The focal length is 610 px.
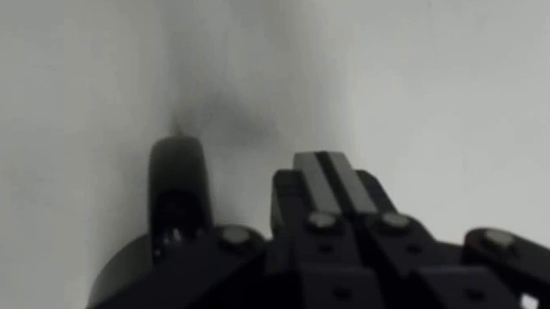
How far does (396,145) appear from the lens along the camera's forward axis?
21.8 cm

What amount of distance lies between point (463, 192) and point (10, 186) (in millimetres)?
160

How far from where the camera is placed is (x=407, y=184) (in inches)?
8.74

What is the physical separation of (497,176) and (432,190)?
23 millimetres

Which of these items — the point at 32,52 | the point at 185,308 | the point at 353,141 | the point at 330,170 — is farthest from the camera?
the point at 353,141

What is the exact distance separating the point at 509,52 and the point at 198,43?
10.5 centimetres

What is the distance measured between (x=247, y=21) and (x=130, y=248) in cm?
8.9

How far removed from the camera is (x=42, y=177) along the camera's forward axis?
0.20 metres

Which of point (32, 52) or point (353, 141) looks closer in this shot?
point (32, 52)

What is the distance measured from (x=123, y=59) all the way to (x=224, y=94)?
0.118ft

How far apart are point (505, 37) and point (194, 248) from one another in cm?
14.4

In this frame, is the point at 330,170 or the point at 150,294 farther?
the point at 330,170

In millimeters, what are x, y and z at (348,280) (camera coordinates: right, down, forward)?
(12, 21, 105)

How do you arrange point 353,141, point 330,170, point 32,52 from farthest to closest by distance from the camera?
point 353,141 > point 32,52 > point 330,170

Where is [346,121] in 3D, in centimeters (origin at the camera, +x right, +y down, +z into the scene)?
(2.4, -1.2, 21.3)

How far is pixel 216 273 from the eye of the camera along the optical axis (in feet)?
0.36

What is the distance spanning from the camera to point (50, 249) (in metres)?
0.21

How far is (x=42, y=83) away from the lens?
0.20m

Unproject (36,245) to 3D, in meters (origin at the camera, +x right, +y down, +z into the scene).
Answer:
(-0.085, 0.033, 0.211)

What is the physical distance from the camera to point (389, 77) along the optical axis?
0.21 meters

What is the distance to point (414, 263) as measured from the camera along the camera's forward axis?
12.1 cm

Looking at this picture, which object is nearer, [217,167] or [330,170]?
[330,170]

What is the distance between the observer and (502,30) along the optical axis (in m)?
0.21
